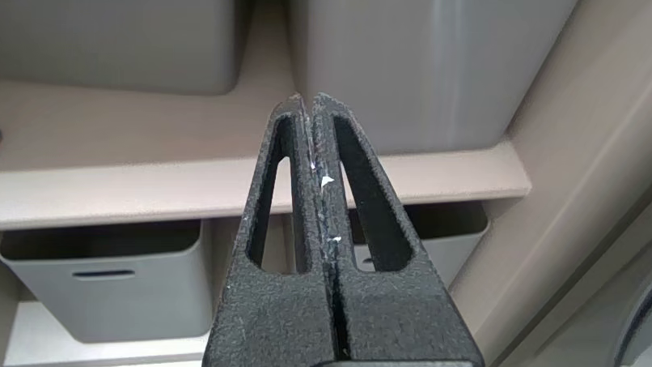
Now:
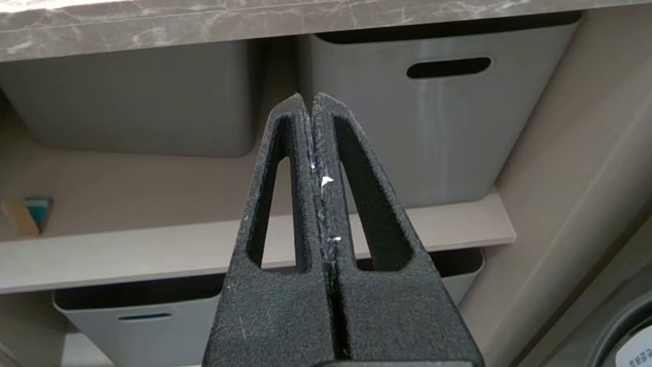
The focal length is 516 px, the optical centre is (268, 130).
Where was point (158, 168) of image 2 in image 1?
[125, 103]
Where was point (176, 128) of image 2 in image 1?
[148, 54]
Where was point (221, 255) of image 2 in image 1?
[194, 199]
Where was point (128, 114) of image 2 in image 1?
[92, 34]
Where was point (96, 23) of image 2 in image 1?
out of view
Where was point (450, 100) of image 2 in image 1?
[471, 3]
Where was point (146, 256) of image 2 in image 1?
[106, 196]
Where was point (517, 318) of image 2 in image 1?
[524, 287]
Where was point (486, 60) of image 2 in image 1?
out of view
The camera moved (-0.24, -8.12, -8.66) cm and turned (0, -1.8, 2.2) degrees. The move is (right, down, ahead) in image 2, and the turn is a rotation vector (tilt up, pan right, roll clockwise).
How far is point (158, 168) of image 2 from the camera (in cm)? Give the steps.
Same point in image 1: (125, 103)
Lens distortion: small
Without the rotation = (125, 103) rotated by (0, 1.8, -2.2) degrees = (141, 108)
Disparity in y = 108 - 168 = -60 px
Pixels from centre = 108 - 130 = -22 px
Depth = (focal length * move down - pixels from centre * move ahead) / disparity = (516 * (-8.12) - (-22) * (-8.66)) / (-60) = (-4189.92 - 190.52) / (-60) = -4380.44 / (-60) = 73.0 cm
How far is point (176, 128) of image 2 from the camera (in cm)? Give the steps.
Same point in image 1: (148, 54)
Lens distortion: small
Without the rotation = (148, 54) rotated by (0, 1.8, -2.2) degrees = (162, 59)
Disparity in y = 59 - 128 = -69 px
Pixels from centre = 59 - 130 = -71 px
Depth = (focal length * move down - pixels from centre * move ahead) / disparity = (516 * (-8.12) - (-71) * (-8.66)) / (-69) = (-4189.92 - 614.86) / (-69) = -4804.78 / (-69) = 69.6 cm
